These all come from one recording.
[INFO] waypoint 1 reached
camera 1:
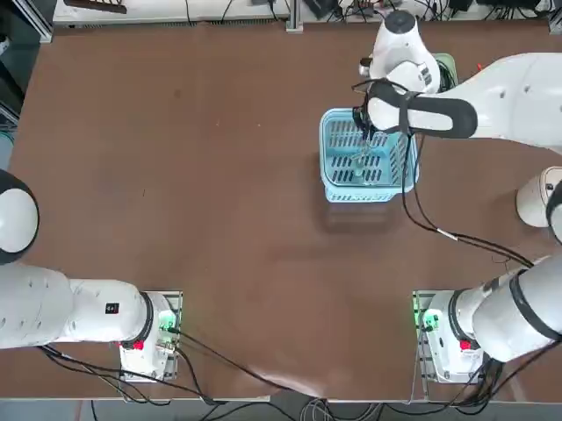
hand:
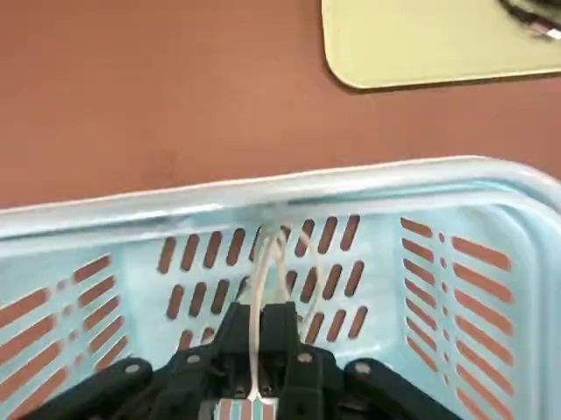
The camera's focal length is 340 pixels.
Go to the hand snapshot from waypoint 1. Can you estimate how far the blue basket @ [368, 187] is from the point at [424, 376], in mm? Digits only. 240
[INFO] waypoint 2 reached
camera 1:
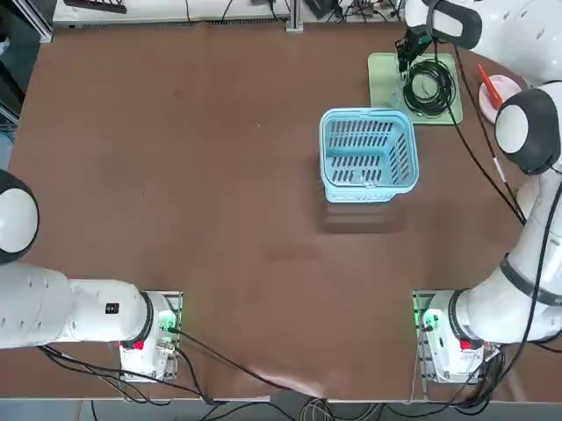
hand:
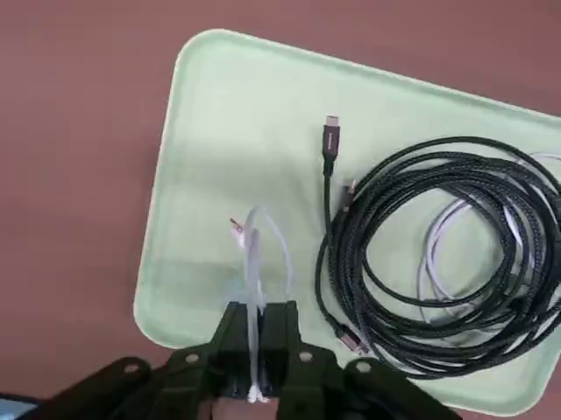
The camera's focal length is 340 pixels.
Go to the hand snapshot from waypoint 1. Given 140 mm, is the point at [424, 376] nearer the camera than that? no
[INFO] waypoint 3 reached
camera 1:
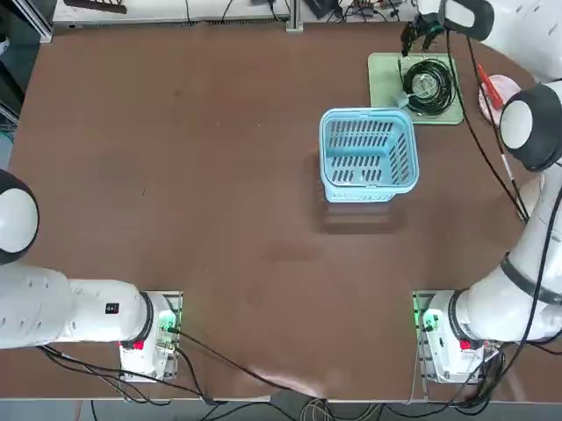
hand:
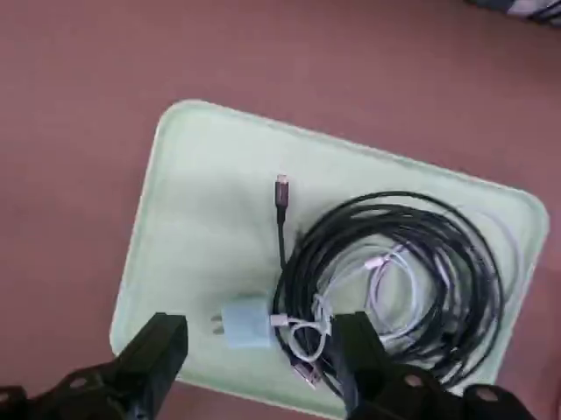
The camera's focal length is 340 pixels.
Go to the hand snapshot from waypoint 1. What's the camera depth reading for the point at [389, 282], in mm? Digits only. 334
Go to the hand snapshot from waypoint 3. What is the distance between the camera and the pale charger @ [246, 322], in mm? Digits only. 325
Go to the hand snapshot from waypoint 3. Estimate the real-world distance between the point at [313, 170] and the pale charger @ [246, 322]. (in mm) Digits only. 159
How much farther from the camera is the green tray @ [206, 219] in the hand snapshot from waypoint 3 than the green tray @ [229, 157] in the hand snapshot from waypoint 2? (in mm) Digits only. 49
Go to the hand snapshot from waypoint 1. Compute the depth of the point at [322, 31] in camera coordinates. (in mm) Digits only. 292
